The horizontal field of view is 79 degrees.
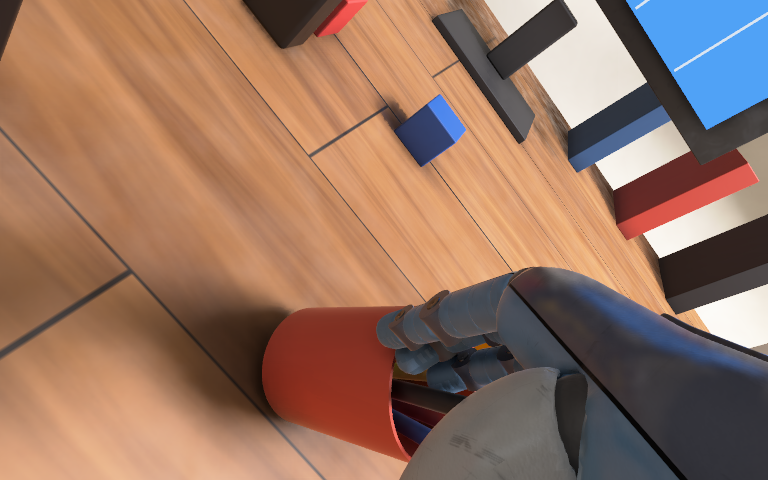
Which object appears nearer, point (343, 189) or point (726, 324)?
point (343, 189)

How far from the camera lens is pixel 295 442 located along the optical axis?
25.4cm

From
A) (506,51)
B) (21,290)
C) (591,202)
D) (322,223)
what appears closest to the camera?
(21,290)

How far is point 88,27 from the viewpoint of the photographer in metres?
0.28

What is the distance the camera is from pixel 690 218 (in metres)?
2.16

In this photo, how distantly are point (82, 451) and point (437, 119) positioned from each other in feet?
1.31

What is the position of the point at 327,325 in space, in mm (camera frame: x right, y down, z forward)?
(-28, 42, 229)

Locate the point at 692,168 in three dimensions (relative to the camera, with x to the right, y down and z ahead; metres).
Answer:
(0.727, -0.169, 1.106)

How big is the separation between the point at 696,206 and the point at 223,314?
1115 mm

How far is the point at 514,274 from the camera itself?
0.410 ft

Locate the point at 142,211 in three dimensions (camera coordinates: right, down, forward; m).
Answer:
(-0.129, -0.015, 0.251)

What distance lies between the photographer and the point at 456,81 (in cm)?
74.2

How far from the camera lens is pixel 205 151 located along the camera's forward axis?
0.30 meters

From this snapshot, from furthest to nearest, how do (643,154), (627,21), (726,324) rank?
(726,324) → (643,154) → (627,21)

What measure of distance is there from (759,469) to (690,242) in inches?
101.48

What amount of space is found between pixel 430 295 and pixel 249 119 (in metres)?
0.21

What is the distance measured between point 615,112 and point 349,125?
2.909 ft

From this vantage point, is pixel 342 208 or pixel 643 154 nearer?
pixel 342 208

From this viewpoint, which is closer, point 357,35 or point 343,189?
point 343,189

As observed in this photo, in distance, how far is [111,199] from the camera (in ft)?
0.79

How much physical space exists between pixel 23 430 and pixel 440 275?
32.7 centimetres

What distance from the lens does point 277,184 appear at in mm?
336

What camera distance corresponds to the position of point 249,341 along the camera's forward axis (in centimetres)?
26.2
